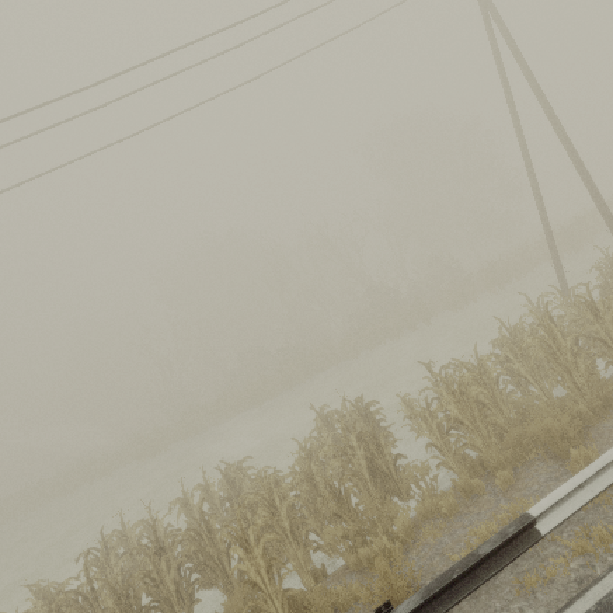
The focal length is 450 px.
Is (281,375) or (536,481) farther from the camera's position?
(281,375)

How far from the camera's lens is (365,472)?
28.7 feet

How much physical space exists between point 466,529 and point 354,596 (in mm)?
1800

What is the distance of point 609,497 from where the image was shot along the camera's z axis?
5.33 meters

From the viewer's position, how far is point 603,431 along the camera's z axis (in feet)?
22.5

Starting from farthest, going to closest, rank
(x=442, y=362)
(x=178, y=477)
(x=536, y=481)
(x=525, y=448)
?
(x=178, y=477) > (x=442, y=362) > (x=525, y=448) > (x=536, y=481)

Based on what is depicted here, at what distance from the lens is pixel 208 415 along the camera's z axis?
32793mm

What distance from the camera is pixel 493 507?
21.7ft

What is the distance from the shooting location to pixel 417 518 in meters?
7.57

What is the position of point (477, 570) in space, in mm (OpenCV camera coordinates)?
(1705, 2591, 4476)

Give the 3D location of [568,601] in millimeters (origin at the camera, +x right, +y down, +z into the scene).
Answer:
(2622, 2920, 4449)

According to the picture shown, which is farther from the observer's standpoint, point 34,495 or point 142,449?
point 34,495

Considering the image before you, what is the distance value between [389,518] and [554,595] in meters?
3.07

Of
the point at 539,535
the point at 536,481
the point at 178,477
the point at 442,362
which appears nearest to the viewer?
the point at 539,535

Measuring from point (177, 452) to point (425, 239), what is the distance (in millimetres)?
29019

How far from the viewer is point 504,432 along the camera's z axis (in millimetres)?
8125

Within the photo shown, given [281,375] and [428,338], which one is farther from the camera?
[281,375]

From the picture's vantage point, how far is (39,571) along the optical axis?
19.8 m
